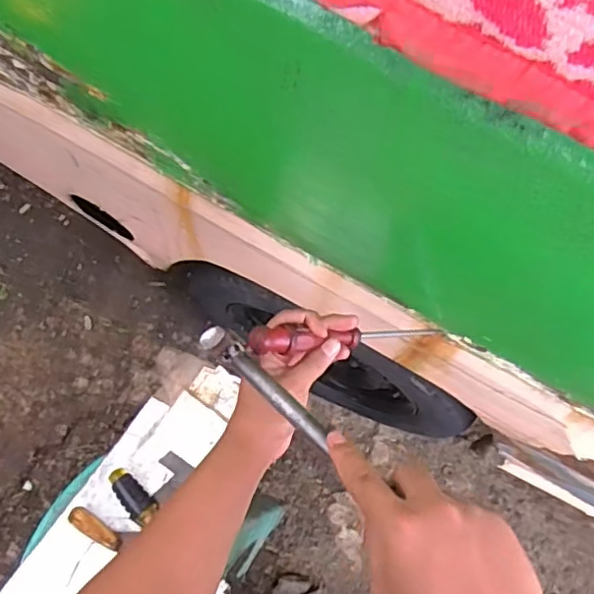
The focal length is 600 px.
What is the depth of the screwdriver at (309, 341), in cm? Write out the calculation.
Edge pixels: (249, 332), (443, 333)
Actual size across the view ~ 17.7 cm
Apparent size = sqrt((443 - 249)**2 + (333 - 332)**2) = 194 px
Depth = focal length * actual size / apparent size = 600 * 17.7 / 194 = 54.7 cm
